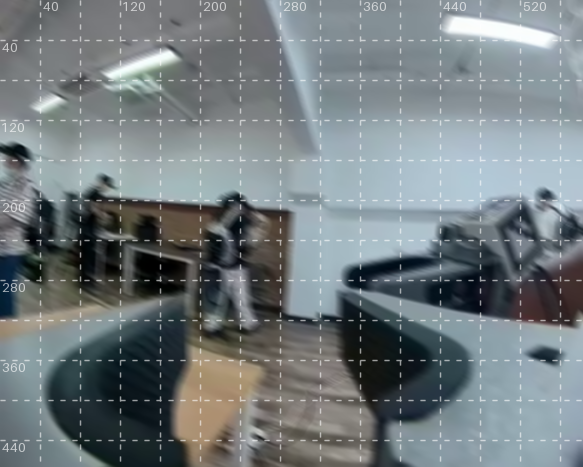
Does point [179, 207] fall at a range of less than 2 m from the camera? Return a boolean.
false
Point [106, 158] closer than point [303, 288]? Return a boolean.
false
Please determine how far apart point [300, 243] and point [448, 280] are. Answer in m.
2.80 m
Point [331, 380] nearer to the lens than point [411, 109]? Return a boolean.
true
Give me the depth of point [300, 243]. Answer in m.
2.98 m
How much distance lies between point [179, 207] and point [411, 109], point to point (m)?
3.71 m
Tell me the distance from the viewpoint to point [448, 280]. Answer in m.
0.18 m
